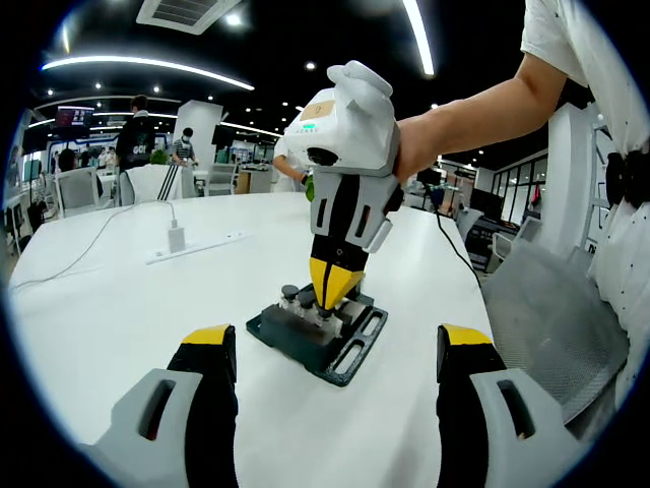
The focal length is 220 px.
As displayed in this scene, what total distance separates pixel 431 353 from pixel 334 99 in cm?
29.1

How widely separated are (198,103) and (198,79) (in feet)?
3.98

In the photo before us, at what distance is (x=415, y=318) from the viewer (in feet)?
0.99

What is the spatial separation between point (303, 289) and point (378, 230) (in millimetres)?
202

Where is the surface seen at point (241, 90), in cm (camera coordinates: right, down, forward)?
(-233.4, -371.7, 418.2)

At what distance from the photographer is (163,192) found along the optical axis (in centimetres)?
79.4

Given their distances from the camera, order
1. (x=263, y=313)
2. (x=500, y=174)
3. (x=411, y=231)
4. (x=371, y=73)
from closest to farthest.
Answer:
1. (x=371, y=73)
2. (x=263, y=313)
3. (x=411, y=231)
4. (x=500, y=174)

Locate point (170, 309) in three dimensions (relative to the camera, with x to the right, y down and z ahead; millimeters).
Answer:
(-217, 97, 214)

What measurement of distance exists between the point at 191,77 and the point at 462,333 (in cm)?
568.4

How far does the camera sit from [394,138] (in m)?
0.15

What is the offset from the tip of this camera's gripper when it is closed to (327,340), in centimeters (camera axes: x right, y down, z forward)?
(-0.8, 3.6, 6.7)

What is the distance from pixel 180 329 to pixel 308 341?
0.16m

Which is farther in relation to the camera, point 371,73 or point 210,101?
point 210,101

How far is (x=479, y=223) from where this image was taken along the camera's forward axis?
8.119 ft

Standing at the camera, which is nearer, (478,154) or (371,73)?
(371,73)

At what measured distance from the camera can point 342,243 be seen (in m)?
0.18

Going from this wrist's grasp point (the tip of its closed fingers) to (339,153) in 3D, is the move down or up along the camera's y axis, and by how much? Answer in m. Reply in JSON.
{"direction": "up", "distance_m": 0.115}

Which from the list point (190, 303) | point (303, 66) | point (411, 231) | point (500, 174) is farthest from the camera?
point (500, 174)

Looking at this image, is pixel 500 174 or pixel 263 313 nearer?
pixel 263 313

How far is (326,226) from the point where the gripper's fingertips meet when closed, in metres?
0.10

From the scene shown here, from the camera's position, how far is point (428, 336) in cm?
26.2

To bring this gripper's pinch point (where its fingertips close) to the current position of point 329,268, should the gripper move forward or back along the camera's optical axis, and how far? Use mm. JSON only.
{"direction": "forward", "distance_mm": 77}

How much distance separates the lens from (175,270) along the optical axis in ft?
0.99

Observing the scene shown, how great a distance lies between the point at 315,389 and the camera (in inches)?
6.51

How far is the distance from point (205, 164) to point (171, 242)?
236.33 inches

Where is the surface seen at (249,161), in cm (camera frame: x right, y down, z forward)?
(-254.4, -231.0, 591.6)

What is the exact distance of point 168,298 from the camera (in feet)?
0.76
